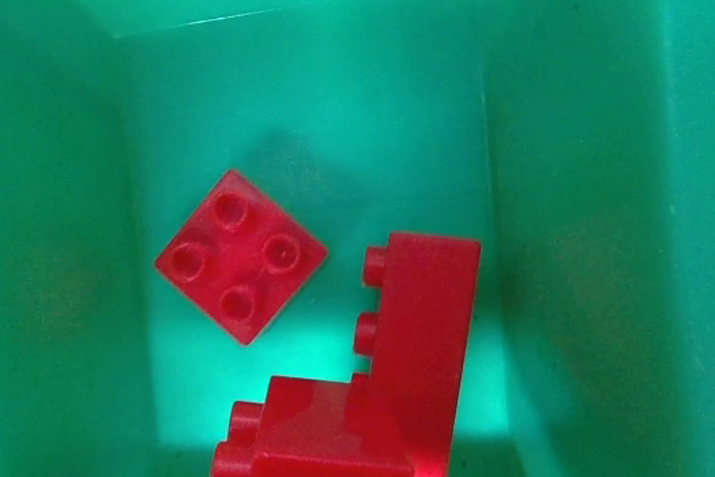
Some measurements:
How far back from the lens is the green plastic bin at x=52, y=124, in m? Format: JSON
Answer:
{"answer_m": 0.112}
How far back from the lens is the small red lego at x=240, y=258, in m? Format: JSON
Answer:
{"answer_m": 0.128}
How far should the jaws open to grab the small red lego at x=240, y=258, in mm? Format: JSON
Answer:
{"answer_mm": 31}
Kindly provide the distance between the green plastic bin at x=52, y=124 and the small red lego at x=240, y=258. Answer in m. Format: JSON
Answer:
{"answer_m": 0.050}
